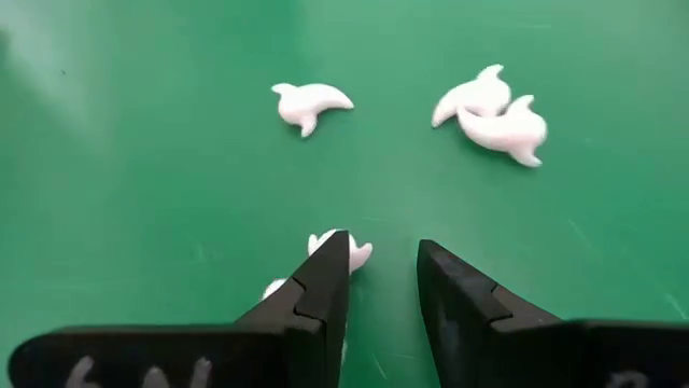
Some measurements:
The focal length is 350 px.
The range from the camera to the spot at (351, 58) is 17.1 cm.
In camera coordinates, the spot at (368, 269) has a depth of 11.7 cm.
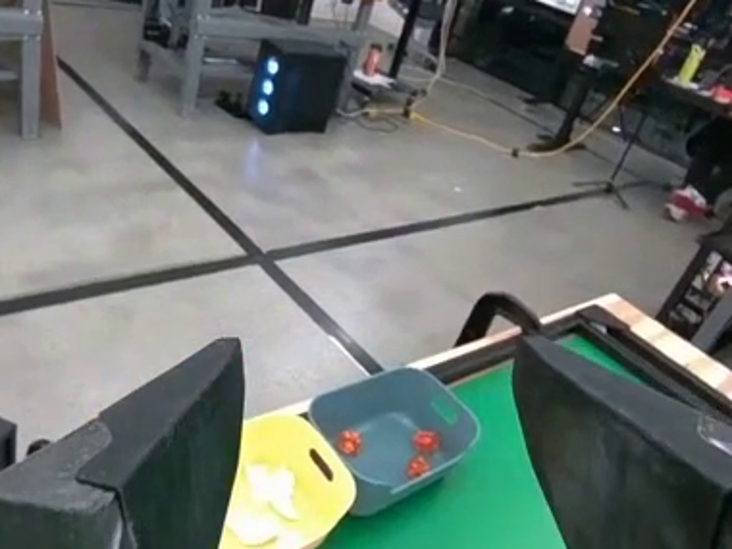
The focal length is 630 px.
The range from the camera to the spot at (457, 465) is 62.4 cm.
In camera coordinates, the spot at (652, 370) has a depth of 86.9 cm.
